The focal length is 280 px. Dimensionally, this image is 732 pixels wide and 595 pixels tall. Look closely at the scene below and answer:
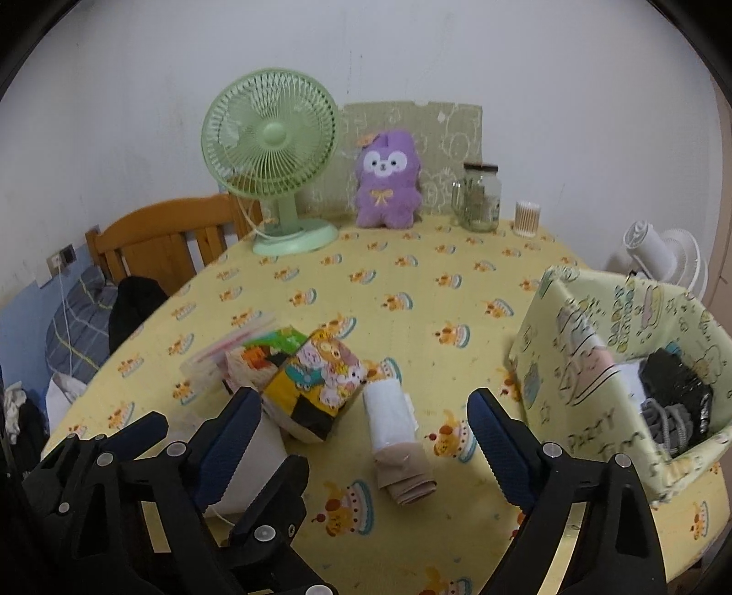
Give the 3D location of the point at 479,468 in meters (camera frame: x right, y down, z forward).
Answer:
(0.075, 0.101, 0.153)

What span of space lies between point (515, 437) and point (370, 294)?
0.916 ft

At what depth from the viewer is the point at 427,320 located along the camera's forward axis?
11.53 inches

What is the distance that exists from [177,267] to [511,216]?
1.020 metres

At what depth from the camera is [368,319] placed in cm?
30.2

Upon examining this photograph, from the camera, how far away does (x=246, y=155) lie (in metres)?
0.339

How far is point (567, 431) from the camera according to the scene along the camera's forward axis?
0.107m

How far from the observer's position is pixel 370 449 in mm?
175

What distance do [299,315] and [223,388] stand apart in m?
0.123

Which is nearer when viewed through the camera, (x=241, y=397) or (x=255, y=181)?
(x=241, y=397)

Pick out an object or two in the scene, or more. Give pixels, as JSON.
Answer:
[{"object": "fabric storage box", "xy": [608, 366]}]

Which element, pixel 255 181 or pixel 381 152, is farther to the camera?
pixel 381 152

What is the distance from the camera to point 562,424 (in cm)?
11.5

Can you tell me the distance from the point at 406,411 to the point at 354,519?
0.267 feet

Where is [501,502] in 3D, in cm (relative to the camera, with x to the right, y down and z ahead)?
(8.5, 11.6, 13.0)

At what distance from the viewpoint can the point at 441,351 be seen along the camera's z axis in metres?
0.251

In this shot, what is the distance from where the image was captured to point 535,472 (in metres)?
0.059

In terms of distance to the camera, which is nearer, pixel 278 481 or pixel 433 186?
pixel 278 481
